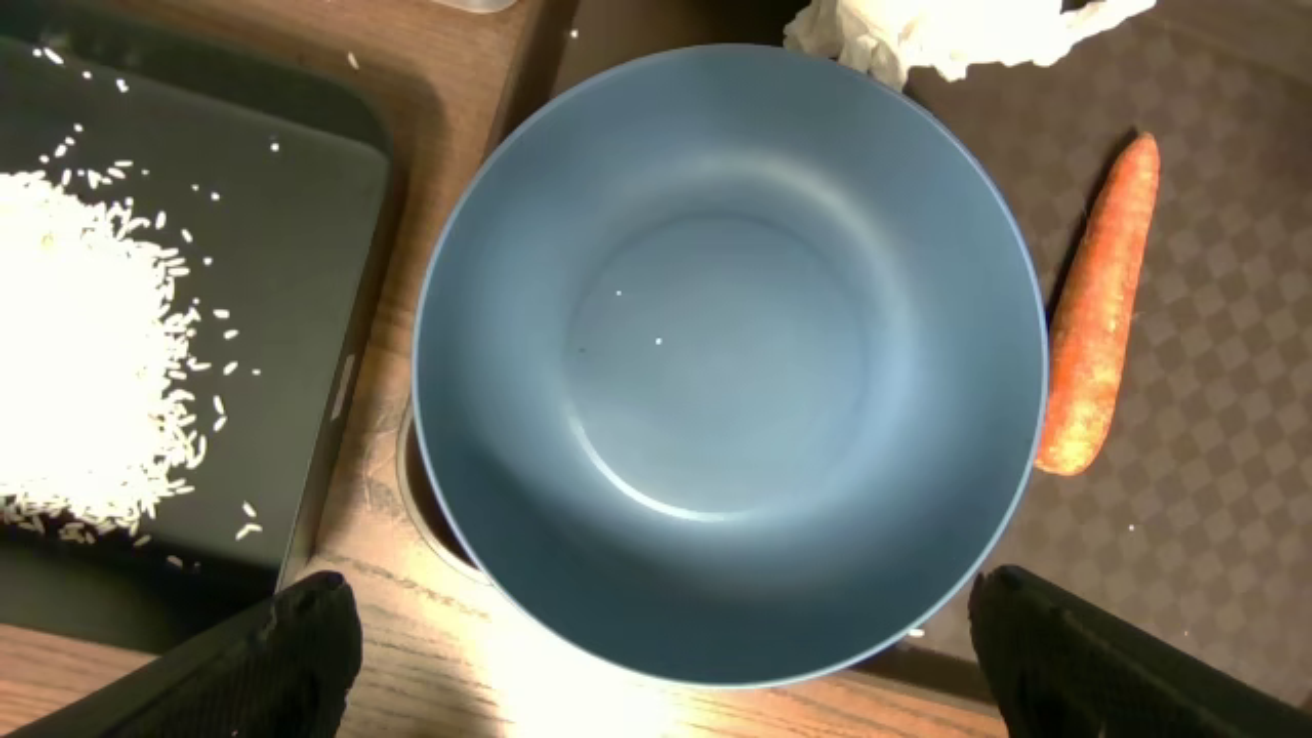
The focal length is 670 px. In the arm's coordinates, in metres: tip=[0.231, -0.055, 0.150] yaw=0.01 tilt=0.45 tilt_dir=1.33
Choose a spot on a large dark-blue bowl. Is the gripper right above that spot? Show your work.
Large dark-blue bowl: pixel (730, 341)
Spot straight below the gripper: (610, 450)
Gap right in the picture ≈ 0.044 m
Gap up in the picture ≈ 0.042 m
Picture right, in the arm's axes = (cos(yaw), sin(yaw)) = (cos(0.01), sin(0.01)) = (1.000, 0.010)
Picture up, in the arm's axes = (-sin(yaw), cos(yaw)) = (-0.010, 1.000)
Move = gap right × picture right + gap up × picture up = 0.044 × (1.000, 0.010) + 0.042 × (-0.010, 1.000) = (0.044, 0.042) m
Goal = tip + move = (0.231, -0.055) + (0.044, 0.042) = (0.275, -0.013) m
Distance to move = √(0.044² + 0.042²) = 0.061 m
Lined up (within 0.02 m)? 0.061 ≥ 0.02, so no
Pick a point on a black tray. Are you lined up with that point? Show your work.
Black tray: pixel (212, 103)
Spot straight below the gripper: (610, 450)
Gap right in the picture ≈ -0.141 m
Gap up in the picture ≈ 0.123 m
Picture right, in the arm's axes = (cos(yaw), sin(yaw)) = (cos(0.01), sin(0.01)) = (1.000, 0.010)
Picture up, in the arm's axes = (-sin(yaw), cos(yaw)) = (-0.010, 1.000)
Move = gap right × picture right + gap up × picture up = -0.141 × (1.000, 0.010) + 0.123 × (-0.010, 1.000) = (-0.142, 0.122) m
Goal = tip + move = (0.231, -0.055) + (-0.142, 0.122) = (0.089, 0.067) m
Distance to move = √((-0.142)² + 0.122²) = 0.187 m
Lined up (within 0.02 m)? 0.187 ≥ 0.02, so no
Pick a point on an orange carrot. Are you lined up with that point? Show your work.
Orange carrot: pixel (1095, 308)
Spot straight below the gripper: (610, 450)
Gap right in the picture ≈ 0.177 m
Gap up in the picture ≈ 0.054 m
Picture right, in the arm's axes = (cos(yaw), sin(yaw)) = (cos(0.01), sin(0.01)) = (1.000, 0.010)
Picture up, in the arm's axes = (-sin(yaw), cos(yaw)) = (-0.010, 1.000)
Move = gap right × picture right + gap up × picture up = 0.177 × (1.000, 0.010) + 0.054 × (-0.010, 1.000) = (0.176, 0.056) m
Goal = tip + move = (0.231, -0.055) + (0.176, 0.056) = (0.407, 0.001) m
Distance to move = √(0.176² + 0.056²) = 0.185 m
Lined up (within 0.02 m)? 0.185 ≥ 0.02, so no
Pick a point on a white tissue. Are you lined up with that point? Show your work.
White tissue: pixel (886, 37)
Spot straight below the gripper: (610, 450)
Gap right in the picture ≈ 0.095 m
Gap up in the picture ≈ 0.149 m
Picture right, in the arm's axes = (cos(yaw), sin(yaw)) = (cos(0.01), sin(0.01)) = (1.000, 0.010)
Picture up, in the arm's axes = (-sin(yaw), cos(yaw)) = (-0.010, 1.000)
Move = gap right × picture right + gap up × picture up = 0.095 × (1.000, 0.010) + 0.149 × (-0.010, 1.000) = (0.094, 0.150) m
Goal = tip + move = (0.231, -0.055) + (0.094, 0.150) = (0.325, 0.095) m
Distance to move = √(0.094² + 0.150²) = 0.177 m
Lined up (within 0.02 m)? 0.177 ≥ 0.02, so no
